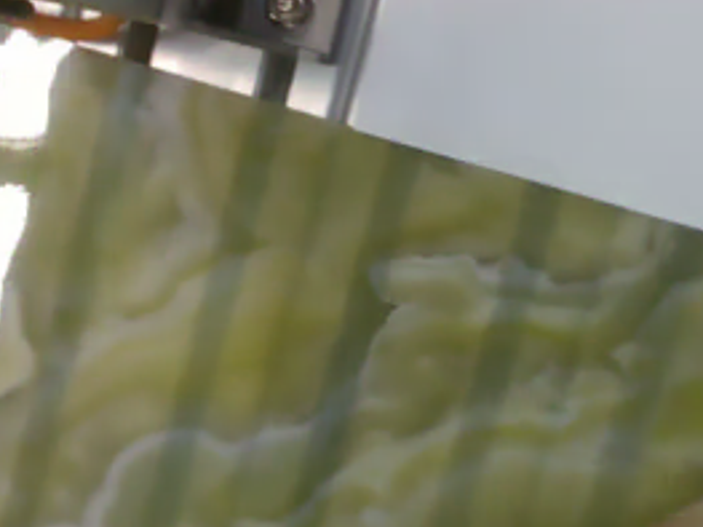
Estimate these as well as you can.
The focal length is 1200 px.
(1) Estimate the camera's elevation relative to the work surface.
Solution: about 12.7 inches
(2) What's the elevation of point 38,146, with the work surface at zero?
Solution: about 0.0 inches
